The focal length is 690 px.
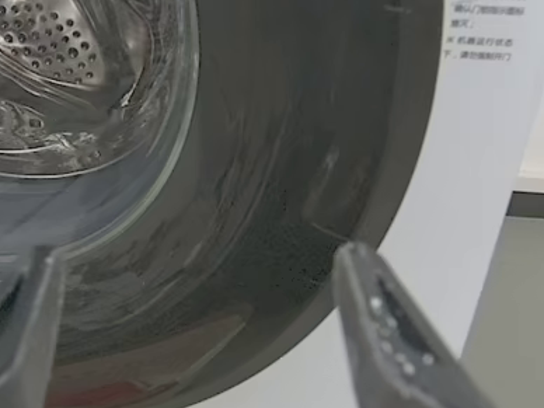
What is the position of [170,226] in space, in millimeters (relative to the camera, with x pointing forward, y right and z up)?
(353, -53, -11)

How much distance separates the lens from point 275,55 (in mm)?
282

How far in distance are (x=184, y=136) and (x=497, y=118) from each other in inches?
5.69

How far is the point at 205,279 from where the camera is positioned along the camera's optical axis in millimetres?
350

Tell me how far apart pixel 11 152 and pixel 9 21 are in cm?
8.1

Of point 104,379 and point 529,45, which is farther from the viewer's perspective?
point 104,379

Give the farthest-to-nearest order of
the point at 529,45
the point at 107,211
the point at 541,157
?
the point at 541,157
the point at 107,211
the point at 529,45

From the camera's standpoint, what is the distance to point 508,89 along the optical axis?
0.325 metres

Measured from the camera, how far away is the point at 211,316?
1.168 ft

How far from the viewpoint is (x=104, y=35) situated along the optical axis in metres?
0.381

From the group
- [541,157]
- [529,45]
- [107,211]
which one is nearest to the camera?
[529,45]

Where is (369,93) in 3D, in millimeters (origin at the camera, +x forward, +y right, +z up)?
(271, 36, 42)

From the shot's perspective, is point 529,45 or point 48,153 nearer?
point 529,45

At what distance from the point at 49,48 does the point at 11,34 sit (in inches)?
0.97

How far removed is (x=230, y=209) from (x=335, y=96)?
0.080m

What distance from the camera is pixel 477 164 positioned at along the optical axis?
0.347 m

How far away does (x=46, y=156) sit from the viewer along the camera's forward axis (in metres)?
0.420

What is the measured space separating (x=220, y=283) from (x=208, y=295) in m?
0.011

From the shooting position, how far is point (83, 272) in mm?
385

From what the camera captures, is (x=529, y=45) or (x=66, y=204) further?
(x=66, y=204)

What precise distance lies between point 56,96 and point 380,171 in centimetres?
22.1

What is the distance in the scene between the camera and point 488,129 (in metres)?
0.337

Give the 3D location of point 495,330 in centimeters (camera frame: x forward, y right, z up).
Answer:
(87.2, 26.8, -15.4)
